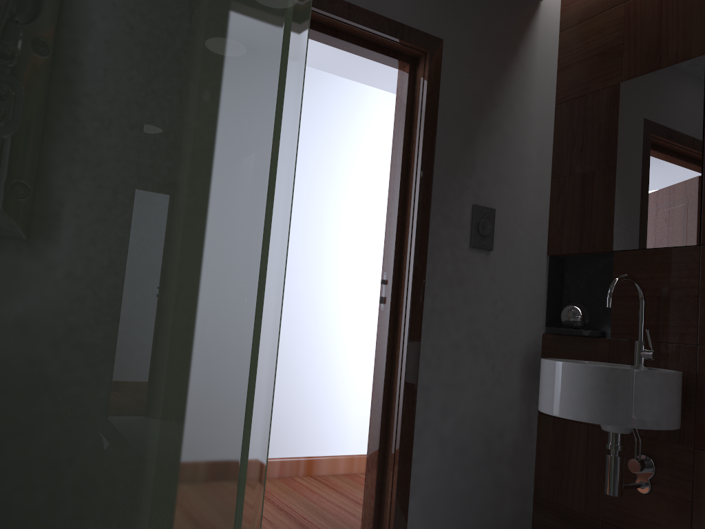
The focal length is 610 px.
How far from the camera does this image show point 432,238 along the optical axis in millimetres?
2198

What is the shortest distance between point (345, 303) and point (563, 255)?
1638mm

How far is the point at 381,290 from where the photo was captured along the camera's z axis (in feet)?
7.44

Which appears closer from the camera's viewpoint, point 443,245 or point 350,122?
point 443,245

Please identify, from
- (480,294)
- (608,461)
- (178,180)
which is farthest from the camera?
(480,294)

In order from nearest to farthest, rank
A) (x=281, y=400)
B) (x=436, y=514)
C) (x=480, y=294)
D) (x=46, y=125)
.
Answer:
(x=46, y=125) → (x=436, y=514) → (x=480, y=294) → (x=281, y=400)

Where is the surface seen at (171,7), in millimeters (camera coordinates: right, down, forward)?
(-297, -422, 1003)

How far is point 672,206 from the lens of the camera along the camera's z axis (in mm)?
2045

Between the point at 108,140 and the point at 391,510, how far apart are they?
162 centimetres

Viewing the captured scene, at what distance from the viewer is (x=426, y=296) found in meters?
2.18

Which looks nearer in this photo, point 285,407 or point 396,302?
point 396,302

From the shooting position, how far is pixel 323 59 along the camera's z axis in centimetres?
364

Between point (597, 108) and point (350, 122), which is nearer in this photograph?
point (597, 108)

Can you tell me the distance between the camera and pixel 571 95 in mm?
2487

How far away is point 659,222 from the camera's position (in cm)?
208

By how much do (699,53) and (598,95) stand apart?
0.39 m

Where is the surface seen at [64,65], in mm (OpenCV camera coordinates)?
(-433, -300, 918)

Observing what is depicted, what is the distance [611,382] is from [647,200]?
0.73 meters

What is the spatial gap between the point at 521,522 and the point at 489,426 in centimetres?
42

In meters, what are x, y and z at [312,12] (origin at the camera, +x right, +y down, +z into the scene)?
(-0.13, -0.83, 2.01)

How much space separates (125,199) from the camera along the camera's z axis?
953 millimetres

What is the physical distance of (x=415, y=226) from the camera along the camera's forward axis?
217 centimetres

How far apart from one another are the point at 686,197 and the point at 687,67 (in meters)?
0.45
